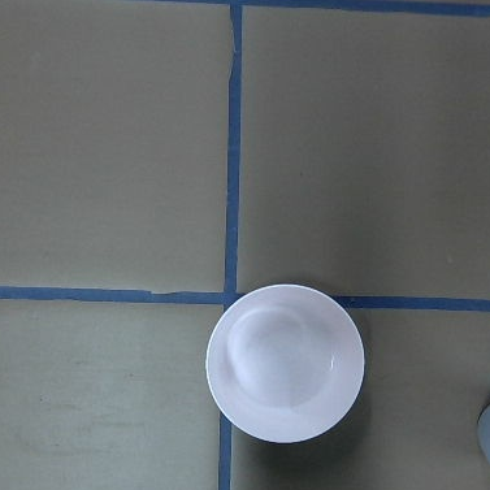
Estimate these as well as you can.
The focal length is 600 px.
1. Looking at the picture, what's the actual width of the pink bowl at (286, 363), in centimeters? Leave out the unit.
12
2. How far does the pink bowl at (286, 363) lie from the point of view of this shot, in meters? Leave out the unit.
0.50
